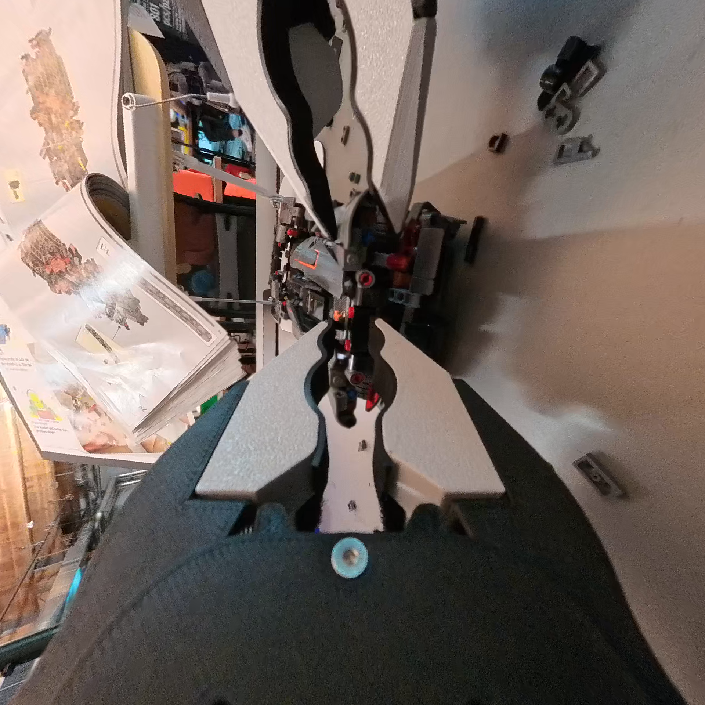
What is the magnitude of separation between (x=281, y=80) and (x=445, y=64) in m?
0.132

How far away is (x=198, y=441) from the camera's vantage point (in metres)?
0.074

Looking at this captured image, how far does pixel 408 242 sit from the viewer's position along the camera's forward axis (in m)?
0.147

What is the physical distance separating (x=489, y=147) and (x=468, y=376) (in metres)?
0.122

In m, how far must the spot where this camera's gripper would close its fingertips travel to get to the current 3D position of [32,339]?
0.395

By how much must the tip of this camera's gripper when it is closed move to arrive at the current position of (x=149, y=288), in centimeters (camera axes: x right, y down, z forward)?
(-16.6, -3.7, 9.0)

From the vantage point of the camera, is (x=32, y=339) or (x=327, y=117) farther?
(x=32, y=339)

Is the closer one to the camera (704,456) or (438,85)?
(704,456)

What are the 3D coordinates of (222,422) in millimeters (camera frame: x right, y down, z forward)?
(-35, 19, 79)

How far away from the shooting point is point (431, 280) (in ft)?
0.485

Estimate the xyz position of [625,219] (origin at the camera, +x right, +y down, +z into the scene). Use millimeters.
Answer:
(102, -50, 111)

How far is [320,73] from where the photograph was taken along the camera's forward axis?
0.130 meters

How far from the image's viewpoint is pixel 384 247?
0.138m

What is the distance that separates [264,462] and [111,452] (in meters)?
0.427

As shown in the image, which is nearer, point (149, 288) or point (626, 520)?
point (626, 520)

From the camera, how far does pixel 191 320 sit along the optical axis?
25.2cm

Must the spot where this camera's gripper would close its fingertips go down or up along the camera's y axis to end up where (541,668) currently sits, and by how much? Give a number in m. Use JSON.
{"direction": "down", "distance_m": 0.057}

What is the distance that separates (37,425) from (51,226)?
32.7 cm

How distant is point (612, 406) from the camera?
0.116 m

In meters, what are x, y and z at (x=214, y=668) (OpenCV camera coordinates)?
(-0.018, 0.041, 0.038)

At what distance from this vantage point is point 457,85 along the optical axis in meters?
0.173

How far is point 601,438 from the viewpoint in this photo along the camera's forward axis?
4.69 inches

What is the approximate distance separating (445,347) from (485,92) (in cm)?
13.9

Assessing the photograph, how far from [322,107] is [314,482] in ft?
0.515

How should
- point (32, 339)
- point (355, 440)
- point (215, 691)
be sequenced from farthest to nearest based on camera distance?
point (32, 339) > point (355, 440) > point (215, 691)

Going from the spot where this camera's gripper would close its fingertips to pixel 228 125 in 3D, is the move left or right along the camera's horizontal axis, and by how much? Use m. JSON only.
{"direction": "left", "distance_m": 1.451}

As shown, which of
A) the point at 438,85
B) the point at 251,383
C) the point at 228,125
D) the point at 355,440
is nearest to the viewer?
the point at 251,383
